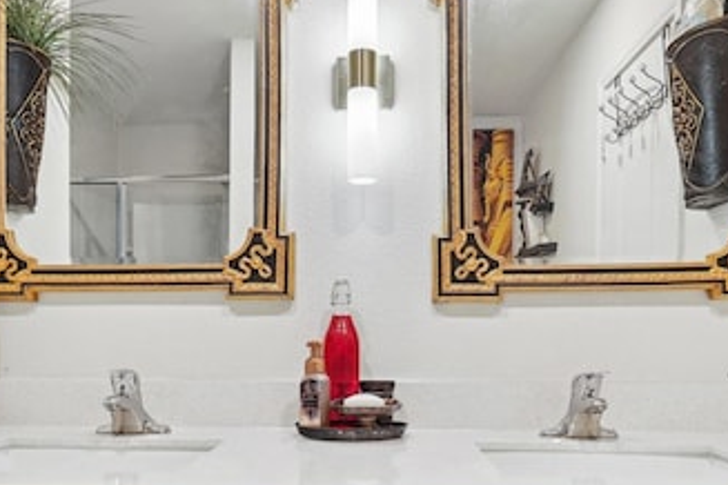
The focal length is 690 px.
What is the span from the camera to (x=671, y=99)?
155 centimetres

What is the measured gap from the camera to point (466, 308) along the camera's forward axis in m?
1.55

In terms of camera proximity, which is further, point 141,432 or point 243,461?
point 141,432

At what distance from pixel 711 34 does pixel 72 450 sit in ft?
5.33

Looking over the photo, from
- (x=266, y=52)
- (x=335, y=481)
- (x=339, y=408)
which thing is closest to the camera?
(x=335, y=481)

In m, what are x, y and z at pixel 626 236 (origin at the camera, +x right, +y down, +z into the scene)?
(0.58, -0.01, 1.53)

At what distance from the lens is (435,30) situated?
1.63m

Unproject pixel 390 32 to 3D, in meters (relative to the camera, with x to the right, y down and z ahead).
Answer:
(0.06, -0.48, 1.64)

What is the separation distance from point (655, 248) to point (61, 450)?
133cm

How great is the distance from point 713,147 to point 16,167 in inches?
62.4

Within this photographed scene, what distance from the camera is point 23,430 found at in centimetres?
149

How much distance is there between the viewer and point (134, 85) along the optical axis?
1627 mm

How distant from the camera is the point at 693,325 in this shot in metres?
1.51

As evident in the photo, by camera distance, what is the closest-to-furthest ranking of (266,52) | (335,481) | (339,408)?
(335,481)
(339,408)
(266,52)

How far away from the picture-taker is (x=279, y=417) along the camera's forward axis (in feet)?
4.99

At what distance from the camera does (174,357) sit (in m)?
1.57

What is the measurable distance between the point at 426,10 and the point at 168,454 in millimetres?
1133

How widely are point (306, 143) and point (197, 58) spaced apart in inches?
12.4

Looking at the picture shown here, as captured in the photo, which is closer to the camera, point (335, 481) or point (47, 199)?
point (335, 481)

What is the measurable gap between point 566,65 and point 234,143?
0.76 metres

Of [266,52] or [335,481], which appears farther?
[266,52]

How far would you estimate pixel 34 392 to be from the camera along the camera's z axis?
1.55 m

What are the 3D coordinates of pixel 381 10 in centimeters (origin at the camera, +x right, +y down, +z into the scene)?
(4, -53, 165)
